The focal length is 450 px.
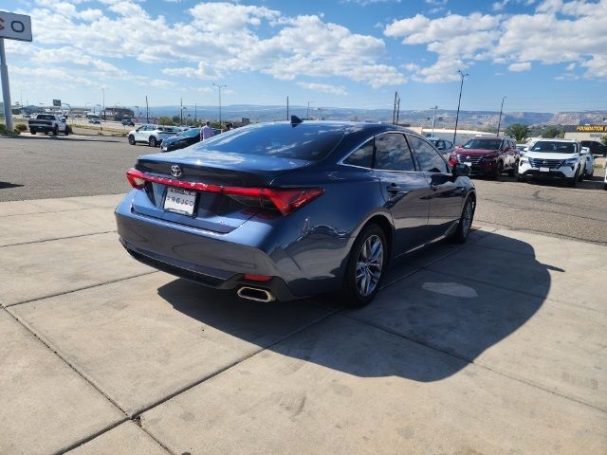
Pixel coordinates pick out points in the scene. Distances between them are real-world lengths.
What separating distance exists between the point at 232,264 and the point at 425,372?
1441mm

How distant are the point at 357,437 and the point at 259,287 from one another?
3.72 ft

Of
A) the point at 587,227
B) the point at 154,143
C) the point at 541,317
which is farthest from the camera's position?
the point at 154,143

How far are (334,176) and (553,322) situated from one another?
7.47 feet

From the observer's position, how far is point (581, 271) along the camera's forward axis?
5.34m

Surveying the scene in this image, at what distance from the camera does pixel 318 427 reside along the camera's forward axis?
7.63 feet

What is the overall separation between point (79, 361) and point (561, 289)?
448 centimetres

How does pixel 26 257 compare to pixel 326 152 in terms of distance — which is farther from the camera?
pixel 26 257

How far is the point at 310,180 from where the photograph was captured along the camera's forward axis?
10.4 ft

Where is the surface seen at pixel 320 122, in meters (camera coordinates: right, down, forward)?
(0.16, -1.03, 4.42)

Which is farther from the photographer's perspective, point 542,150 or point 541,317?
point 542,150

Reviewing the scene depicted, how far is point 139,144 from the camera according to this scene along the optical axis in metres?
33.6

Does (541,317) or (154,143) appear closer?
(541,317)

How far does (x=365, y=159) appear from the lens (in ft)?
12.8

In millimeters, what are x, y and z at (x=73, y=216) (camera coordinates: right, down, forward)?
(-3390, -161, 6617)

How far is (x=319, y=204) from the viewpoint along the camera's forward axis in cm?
318

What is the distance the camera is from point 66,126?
38.1 metres

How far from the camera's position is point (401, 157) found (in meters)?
4.49

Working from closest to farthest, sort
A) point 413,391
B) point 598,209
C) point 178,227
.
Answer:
point 413,391 < point 178,227 < point 598,209

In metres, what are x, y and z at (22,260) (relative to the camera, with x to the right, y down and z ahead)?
(-2.83, 0.33, 4.52)

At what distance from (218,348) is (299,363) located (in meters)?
0.57

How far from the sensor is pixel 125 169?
1417cm

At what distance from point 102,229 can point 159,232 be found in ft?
10.3
